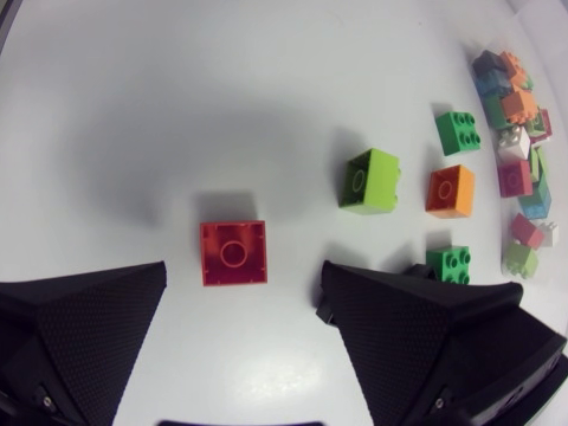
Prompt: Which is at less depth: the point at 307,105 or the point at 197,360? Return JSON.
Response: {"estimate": "point at 197,360"}

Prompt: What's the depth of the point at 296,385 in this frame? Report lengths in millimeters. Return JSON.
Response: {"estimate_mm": 154}

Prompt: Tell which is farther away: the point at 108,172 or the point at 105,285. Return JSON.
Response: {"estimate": "point at 108,172"}

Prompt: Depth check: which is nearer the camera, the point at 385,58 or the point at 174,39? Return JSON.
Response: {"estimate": "point at 174,39"}

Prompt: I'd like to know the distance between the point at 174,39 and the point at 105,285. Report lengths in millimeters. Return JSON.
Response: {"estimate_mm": 167}

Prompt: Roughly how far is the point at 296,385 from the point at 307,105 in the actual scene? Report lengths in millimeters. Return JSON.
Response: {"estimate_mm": 183}

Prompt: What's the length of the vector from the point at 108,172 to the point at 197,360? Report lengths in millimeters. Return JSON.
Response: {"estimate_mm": 127}

